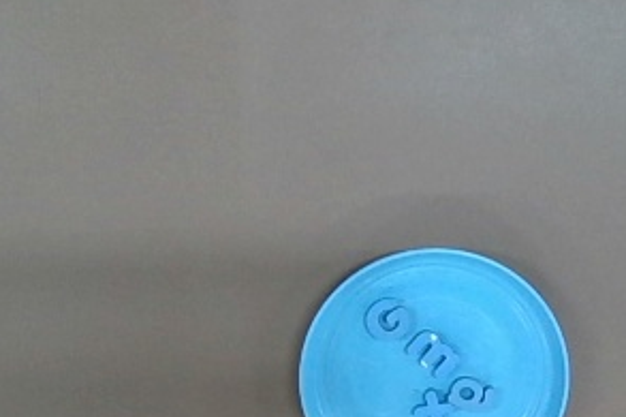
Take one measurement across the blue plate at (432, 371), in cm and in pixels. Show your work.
Actual size ≈ 19.6 cm
Edges: (300, 377), (567, 377)
Size in the image = 567 - 300 = 267 px
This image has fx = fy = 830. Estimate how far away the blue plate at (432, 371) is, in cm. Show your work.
Distance from the camera = focal length * actual size / size in the image = 830 * 19.6 / 267 = 60.9 cm
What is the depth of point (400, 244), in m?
0.61
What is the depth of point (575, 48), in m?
0.58
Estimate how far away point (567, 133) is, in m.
0.59
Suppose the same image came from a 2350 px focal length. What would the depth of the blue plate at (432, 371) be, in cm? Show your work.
Distance from the camera = focal length * actual size / size in the image = 2350 * 19.6 / 267 = 172.5 cm
